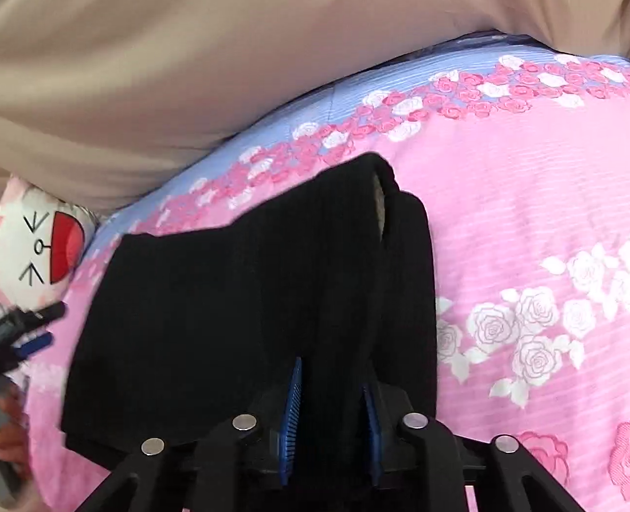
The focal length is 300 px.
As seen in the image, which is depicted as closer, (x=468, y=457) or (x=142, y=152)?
(x=468, y=457)

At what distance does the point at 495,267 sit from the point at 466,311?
31mm

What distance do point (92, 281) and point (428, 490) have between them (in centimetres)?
64.9

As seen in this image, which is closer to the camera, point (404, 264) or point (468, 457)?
point (468, 457)

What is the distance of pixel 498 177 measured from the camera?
0.581 ft

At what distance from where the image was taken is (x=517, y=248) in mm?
138

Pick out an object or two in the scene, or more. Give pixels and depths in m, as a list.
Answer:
- pink rose-print bed sheet (548, 215): 0.139 m

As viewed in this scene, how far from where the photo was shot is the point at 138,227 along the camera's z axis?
0.50m

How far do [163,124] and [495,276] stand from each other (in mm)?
483

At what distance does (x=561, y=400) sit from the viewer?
82mm

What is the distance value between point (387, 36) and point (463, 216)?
0.968ft

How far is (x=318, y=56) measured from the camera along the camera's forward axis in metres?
0.33

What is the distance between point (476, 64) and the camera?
289 mm

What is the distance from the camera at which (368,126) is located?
12.06 inches

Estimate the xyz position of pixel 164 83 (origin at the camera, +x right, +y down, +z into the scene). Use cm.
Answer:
(-20.4, -24.0, 32.3)

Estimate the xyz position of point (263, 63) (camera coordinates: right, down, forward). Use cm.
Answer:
(-6.8, -25.1, 33.0)

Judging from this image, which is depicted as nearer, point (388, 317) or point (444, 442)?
point (444, 442)

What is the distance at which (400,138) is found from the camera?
0.26 meters
